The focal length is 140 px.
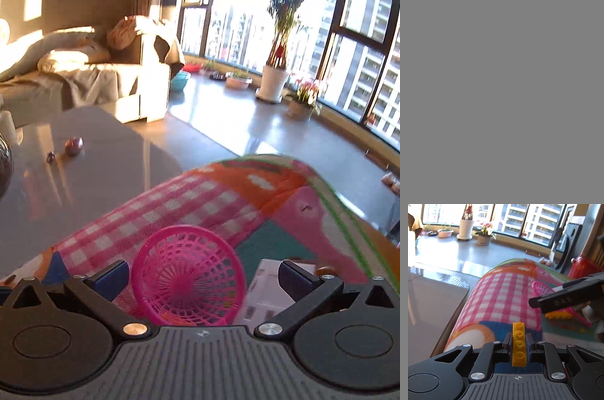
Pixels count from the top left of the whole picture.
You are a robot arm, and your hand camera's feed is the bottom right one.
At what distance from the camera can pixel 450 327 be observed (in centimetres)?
34.2

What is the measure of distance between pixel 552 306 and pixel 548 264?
2217 mm

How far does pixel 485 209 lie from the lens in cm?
237.6

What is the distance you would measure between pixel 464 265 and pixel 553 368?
1708 millimetres

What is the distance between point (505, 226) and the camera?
8.502 feet

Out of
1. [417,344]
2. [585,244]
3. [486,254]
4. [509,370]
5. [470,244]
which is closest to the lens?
[509,370]

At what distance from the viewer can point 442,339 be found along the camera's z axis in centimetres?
30.6

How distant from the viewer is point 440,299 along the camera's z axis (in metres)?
0.414

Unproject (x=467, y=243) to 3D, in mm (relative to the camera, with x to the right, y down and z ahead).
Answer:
(-731, -1076, 2327)

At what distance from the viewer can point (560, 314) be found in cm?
26.3

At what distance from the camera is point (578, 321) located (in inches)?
10.75

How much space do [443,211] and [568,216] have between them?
8.817 ft

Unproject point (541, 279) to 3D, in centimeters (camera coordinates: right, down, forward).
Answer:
(10.4, -6.7, 39.1)

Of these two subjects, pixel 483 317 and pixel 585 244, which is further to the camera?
pixel 585 244

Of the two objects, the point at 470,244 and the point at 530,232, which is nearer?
the point at 470,244

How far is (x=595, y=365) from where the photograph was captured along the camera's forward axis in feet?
0.192

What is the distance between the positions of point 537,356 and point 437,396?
71 mm
